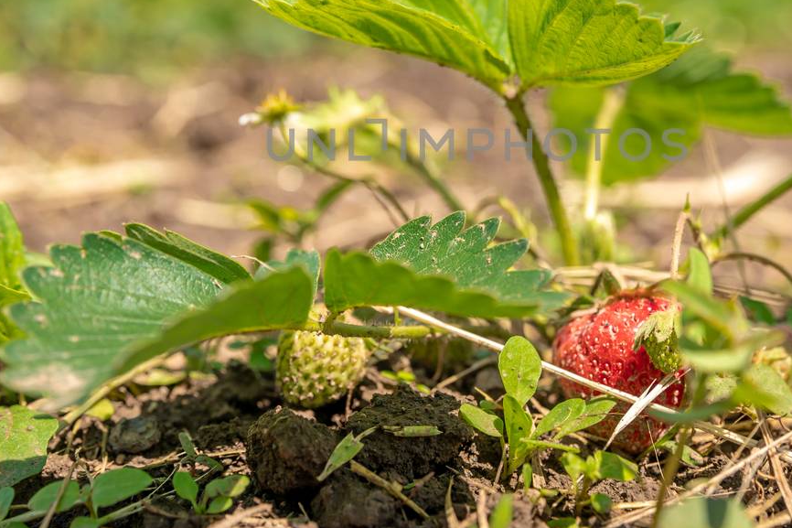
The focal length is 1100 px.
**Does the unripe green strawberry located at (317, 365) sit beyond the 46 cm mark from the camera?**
No

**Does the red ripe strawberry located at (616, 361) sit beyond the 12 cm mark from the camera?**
Yes

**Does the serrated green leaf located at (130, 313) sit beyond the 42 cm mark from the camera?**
No

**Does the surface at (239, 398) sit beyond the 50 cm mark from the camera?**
No

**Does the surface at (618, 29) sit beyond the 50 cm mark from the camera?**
No

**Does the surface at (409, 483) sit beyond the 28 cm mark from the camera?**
No

